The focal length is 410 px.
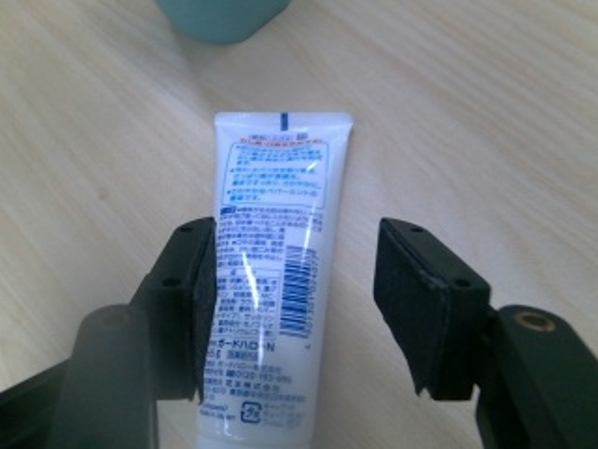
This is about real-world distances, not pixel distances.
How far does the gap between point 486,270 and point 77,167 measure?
0.622 ft

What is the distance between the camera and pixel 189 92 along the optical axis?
0.641ft

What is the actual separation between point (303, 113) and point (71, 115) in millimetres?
120

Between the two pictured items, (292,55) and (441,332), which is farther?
(292,55)

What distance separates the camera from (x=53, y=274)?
0.587 ft

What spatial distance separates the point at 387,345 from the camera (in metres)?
0.162

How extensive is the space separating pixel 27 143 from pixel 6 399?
18.4cm

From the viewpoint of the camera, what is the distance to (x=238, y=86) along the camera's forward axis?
0.194 m

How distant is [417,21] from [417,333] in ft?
0.540

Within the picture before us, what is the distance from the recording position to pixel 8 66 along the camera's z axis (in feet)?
0.691

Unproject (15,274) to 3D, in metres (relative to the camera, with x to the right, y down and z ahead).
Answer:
(-0.135, 0.024, 0.180)

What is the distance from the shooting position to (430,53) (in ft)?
0.621

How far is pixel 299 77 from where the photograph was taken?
0.631 ft

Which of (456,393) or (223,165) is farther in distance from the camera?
(223,165)

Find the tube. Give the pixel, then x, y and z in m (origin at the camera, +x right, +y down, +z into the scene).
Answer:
[268,253], at (-0.012, 0.011, 0.148)

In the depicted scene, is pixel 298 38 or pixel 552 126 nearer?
pixel 552 126

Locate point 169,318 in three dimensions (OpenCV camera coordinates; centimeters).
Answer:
(-2.3, 1.7, 7.0)

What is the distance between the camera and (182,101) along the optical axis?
0.194 meters
